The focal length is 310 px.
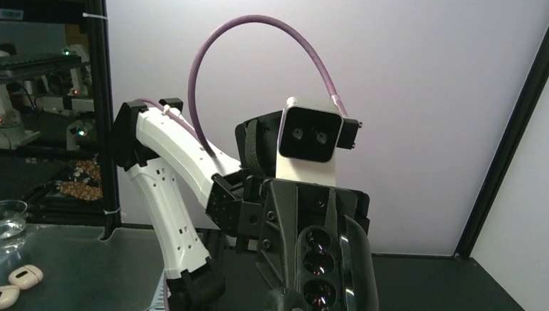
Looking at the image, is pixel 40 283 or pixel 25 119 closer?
pixel 40 283

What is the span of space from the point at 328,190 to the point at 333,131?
0.142ft

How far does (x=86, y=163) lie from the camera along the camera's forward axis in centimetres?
106.2

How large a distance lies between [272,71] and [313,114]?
520 mm

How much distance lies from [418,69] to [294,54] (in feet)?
0.99

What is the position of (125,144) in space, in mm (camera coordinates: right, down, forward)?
(-232, -17, 478)

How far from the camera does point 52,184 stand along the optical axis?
96.6 centimetres

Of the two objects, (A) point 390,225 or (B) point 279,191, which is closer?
(B) point 279,191

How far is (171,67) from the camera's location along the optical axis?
69.4cm

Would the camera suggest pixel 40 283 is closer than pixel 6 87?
Yes

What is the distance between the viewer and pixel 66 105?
0.79 m

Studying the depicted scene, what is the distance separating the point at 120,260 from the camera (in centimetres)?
70.0

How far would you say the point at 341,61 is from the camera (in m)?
0.71

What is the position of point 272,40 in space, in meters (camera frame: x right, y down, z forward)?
(-0.004, -0.255, 0.684)

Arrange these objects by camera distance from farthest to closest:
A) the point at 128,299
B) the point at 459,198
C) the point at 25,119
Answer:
the point at 25,119, the point at 459,198, the point at 128,299

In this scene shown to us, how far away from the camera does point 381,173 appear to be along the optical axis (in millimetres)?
827

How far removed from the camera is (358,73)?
28.39 inches

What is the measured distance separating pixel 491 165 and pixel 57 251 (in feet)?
3.68

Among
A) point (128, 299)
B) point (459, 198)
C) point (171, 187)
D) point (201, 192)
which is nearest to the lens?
point (201, 192)

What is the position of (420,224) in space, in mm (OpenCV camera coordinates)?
(429, 201, 897)

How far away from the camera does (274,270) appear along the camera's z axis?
19.8 cm

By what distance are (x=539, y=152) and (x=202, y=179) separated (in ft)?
2.63

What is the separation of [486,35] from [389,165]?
37.7cm
